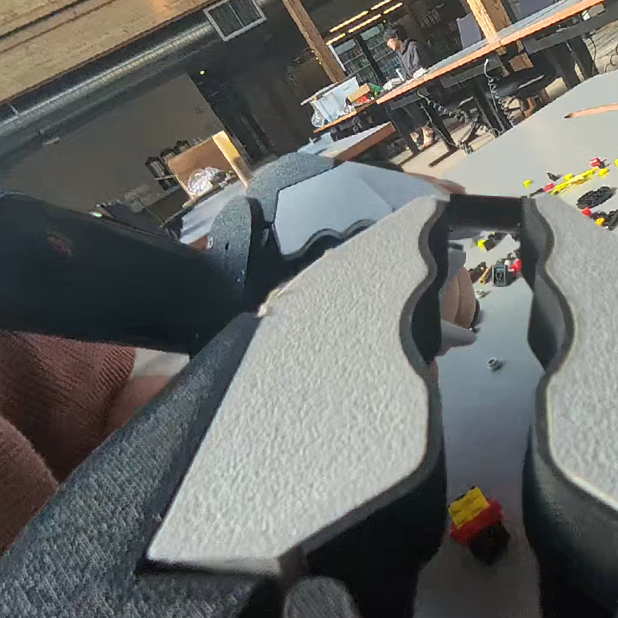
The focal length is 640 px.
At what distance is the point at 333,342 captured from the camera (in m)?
0.091

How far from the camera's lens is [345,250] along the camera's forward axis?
11.0cm

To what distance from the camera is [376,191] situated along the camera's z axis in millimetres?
187

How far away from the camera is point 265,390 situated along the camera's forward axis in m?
0.086

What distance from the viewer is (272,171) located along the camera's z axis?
253 mm

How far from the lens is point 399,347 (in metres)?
0.088
